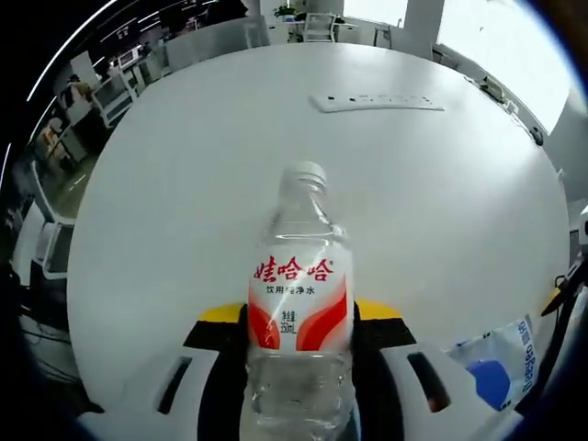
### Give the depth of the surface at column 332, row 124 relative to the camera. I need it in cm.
21.5 cm.

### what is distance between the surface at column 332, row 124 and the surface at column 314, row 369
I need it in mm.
237 mm.

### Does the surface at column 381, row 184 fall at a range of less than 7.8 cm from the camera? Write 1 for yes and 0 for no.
0

